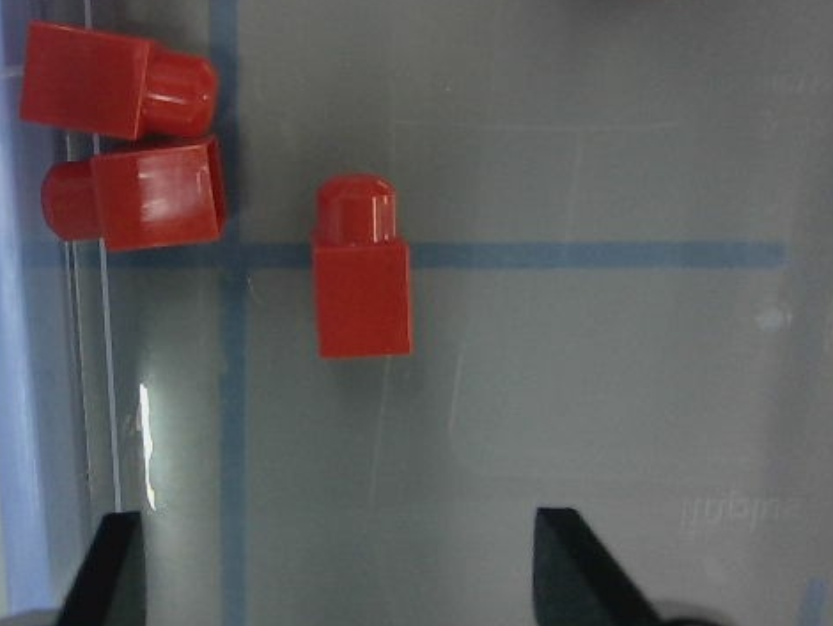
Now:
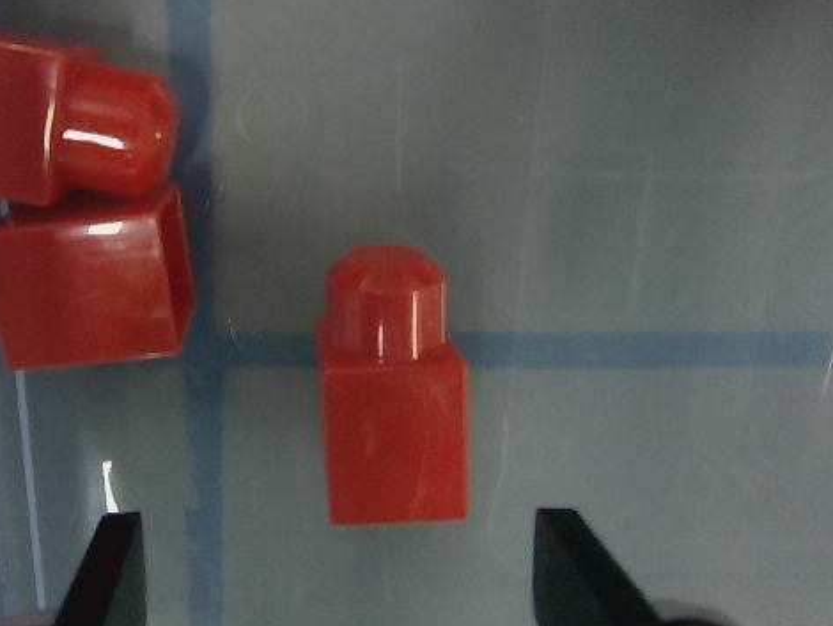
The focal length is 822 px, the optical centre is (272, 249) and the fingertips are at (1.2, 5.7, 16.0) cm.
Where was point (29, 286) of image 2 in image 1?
[122, 192]
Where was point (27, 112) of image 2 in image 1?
[122, 80]
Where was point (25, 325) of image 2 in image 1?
[119, 218]
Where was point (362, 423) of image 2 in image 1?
[340, 286]
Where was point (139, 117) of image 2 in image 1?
[193, 84]
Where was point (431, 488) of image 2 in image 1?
[385, 331]
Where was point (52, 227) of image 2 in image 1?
[137, 154]
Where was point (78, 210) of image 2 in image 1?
[154, 144]
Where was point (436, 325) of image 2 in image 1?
[390, 221]
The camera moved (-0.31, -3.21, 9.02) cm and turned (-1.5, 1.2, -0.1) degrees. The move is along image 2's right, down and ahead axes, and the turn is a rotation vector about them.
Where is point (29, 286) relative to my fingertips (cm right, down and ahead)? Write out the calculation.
Match in image 1: (122, 192)
Lens distortion: small
Without the rotation = (122, 192) rotated by (1.5, -1.2, 0.1) degrees = (104, 170)
Shift in y = 170 - 286 = -116 px
Pixels from centre = 170 - 249 = -79 px
Depth = (focal length * move down - pixels from centre * move ahead) / shift = (822 * (-3.21) - (-79) * 9.02) / (-116) = (-2638.62 - (-712.58)) / (-116) = -1926.04 / (-116) = 16.6 cm
Right of the camera = (x - centre x) * depth / focal length = (29 - 272) * 16.6 / 822 = -4.9 cm
Down from the camera = (y - centre y) * depth / focal length = (286 - 249) * 16.6 / 822 = 0.7 cm
Offset = (right, down, depth) - fingertips = (-4.9, 0.7, 16.6) - (1.2, 5.7, 16.0) = (-6.1, -5.0, 0.6) cm
Between the fingers? no
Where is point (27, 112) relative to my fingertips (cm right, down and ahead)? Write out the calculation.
Match in image 1: (122, 80)
Lens distortion: small
Without the rotation = (122, 80) rotated by (1.5, -1.2, 0.1) degrees = (104, 56)
Shift in x = 104 - 27 = 77 px
Pixels from centre = 104 - 272 = -168 px
Depth = (focal length * move right - pixels from centre * move ahead) / shift = (822 * (-0.31) - (-168) * 9.02) / 77 = (-254.82 - (-1515.36)) / 77 = 1260.54 / 77 = 16.4 cm
Right of the camera = (x - centre x) * depth / focal length = (27 - 272) * 16.4 / 822 = -4.9 cm
Down from the camera = (y - centre y) * depth / focal length = (112 - 249) * 16.4 / 822 = -2.7 cm
Offset = (right, down, depth) - fingertips = (-4.9, -2.7, 16.4) - (1.2, 5.7, 16.0) = (-6.1, -8.4, 0.4) cm
Between the fingers? no
